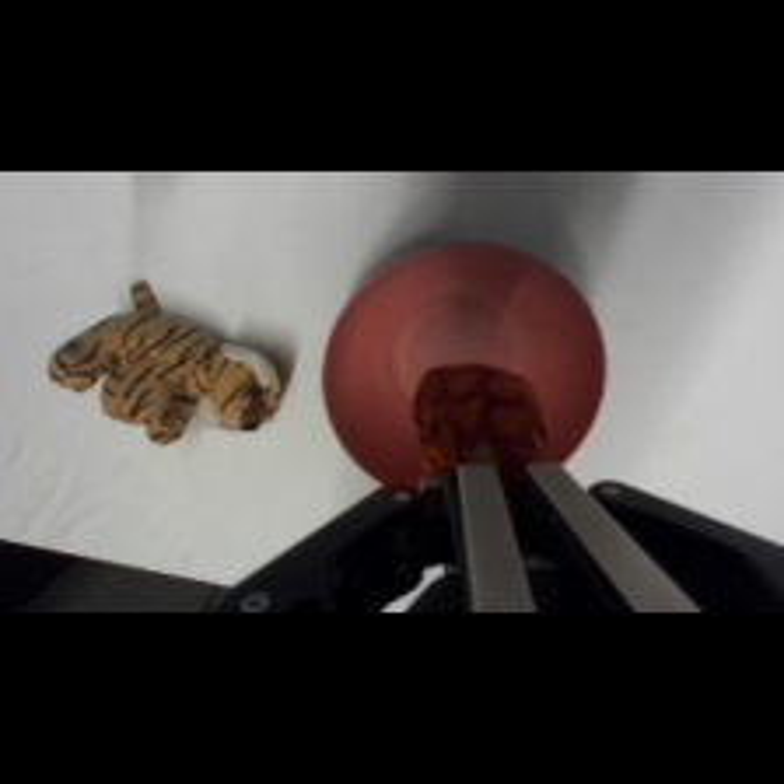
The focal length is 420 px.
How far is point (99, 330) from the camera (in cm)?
26.5
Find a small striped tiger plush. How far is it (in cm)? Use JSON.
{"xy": [162, 372], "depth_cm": 26.6}
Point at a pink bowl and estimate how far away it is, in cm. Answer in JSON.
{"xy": [526, 306], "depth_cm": 27.6}
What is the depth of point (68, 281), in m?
0.308
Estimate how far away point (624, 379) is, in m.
0.310
